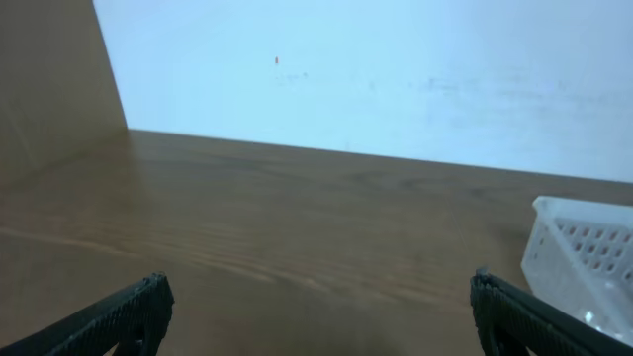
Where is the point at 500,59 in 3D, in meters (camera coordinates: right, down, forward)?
(0.292, -0.191, 0.511)

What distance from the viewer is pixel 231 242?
0.403m

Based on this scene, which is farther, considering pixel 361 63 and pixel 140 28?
pixel 140 28

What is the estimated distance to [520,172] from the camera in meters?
0.594

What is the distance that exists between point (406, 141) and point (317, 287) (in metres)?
0.362

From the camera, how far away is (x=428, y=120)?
1.900 feet

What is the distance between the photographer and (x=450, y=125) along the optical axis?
577 millimetres

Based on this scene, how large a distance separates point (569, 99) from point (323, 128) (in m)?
0.416

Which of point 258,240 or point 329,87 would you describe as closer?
point 258,240

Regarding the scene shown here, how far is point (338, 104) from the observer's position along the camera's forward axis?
59.7cm

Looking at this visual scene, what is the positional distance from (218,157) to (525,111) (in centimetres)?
55.1

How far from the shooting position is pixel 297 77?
587 millimetres

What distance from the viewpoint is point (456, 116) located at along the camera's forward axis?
56.7 centimetres

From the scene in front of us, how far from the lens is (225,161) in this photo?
59.2cm

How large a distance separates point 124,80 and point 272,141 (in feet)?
1.090

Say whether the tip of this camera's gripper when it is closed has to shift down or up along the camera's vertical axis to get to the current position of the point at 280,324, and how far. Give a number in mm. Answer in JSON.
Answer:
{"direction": "down", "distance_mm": 106}

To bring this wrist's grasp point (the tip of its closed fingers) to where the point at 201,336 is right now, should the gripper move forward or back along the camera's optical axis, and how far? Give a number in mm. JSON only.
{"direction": "forward", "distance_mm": 196}

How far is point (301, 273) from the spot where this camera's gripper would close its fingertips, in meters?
0.278

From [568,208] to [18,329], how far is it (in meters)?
0.555

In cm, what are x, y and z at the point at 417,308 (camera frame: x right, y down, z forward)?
(10.1, 13.2, 32.7)

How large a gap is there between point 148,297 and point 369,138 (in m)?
0.564

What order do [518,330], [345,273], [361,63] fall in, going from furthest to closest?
[361,63]
[345,273]
[518,330]

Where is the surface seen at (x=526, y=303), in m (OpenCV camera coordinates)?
(0.048, 0.029, 0.074)

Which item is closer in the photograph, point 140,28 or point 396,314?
point 396,314

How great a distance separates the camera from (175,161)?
58.5 centimetres

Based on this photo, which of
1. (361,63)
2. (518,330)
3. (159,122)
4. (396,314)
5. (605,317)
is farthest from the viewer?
(159,122)

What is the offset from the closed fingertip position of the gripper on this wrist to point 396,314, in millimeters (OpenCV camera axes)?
(78, 102, 224)
